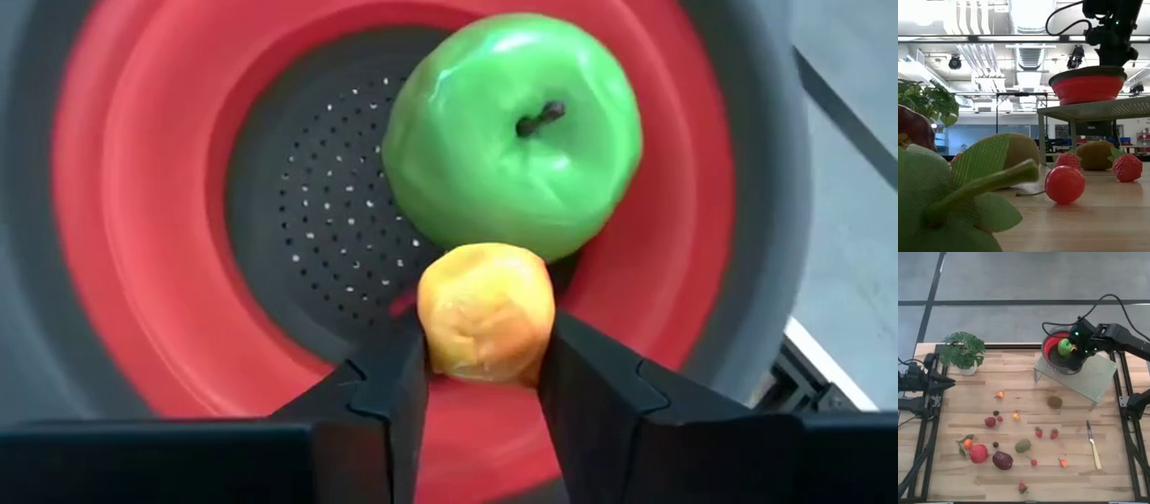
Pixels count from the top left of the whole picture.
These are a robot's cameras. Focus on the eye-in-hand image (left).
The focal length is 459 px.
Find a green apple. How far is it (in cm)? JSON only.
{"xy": [512, 134], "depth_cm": 11.7}
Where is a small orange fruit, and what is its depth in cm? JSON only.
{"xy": [484, 310], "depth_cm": 8.7}
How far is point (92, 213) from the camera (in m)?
0.12
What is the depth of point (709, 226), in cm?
13.3
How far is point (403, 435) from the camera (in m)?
0.07
